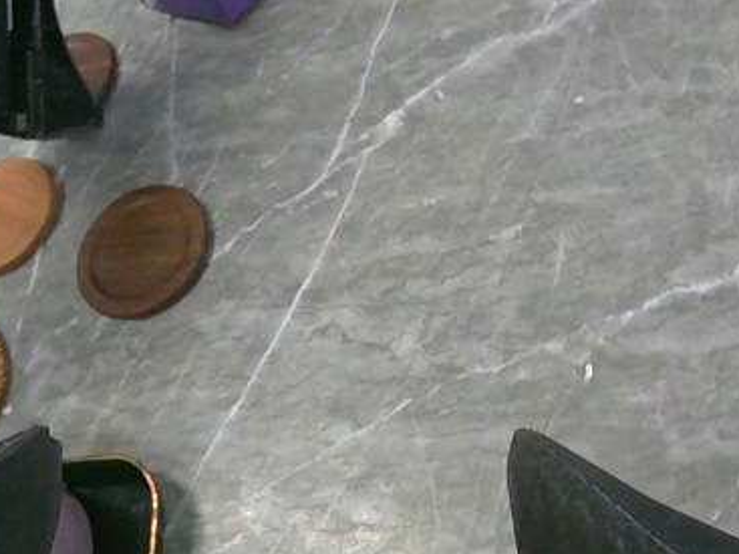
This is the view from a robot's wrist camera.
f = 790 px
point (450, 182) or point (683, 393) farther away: Point (450, 182)
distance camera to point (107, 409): 432 mm
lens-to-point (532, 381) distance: 372 mm
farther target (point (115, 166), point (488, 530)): Point (115, 166)
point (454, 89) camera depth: 463 mm
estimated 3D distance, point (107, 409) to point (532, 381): 233 mm
